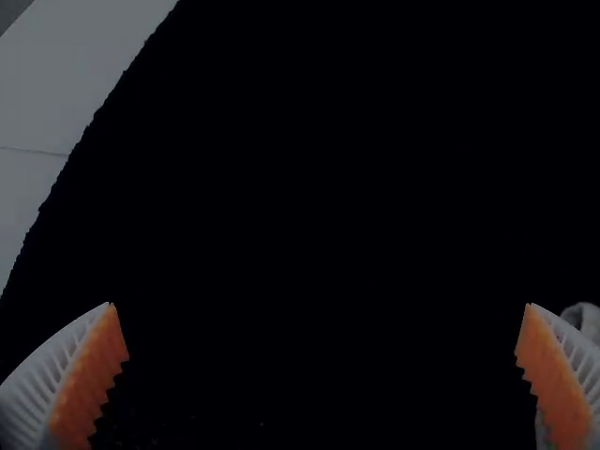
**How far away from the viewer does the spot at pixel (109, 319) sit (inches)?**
approximately 4.5 inches

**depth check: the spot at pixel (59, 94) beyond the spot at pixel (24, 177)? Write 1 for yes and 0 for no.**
1

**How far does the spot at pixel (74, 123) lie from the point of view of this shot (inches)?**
approximately 12.1 inches

